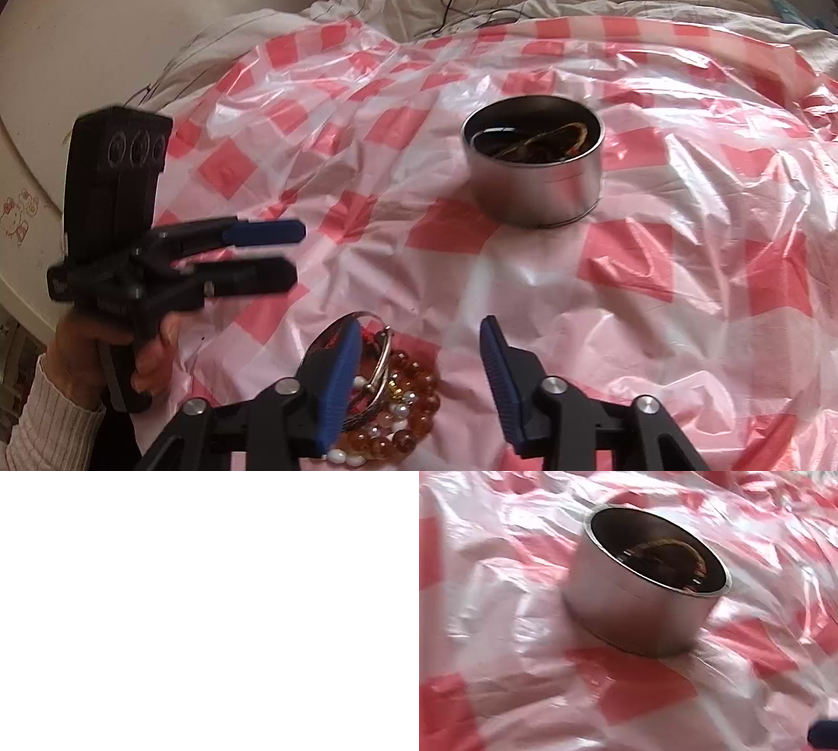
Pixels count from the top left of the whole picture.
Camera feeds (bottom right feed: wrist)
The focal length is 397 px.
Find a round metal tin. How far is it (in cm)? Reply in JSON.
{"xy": [648, 581], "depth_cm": 20.4}
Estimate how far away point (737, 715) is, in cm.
22.6
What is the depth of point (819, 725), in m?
0.19
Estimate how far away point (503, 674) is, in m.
0.18
